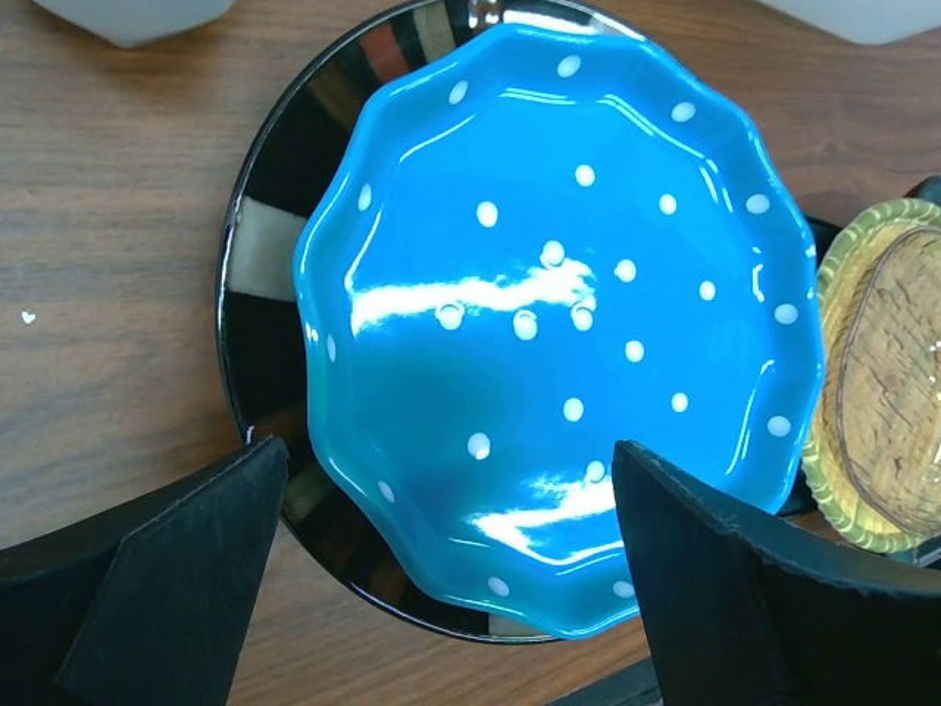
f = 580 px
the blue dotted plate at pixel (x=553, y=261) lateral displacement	0.03 m to the right.
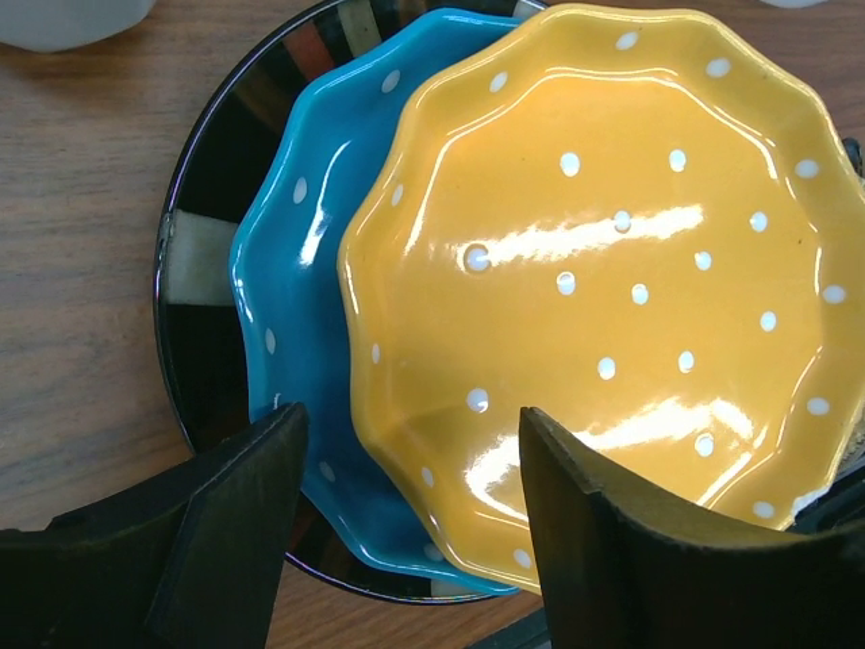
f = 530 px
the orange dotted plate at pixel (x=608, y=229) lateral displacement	0.07 m to the right.
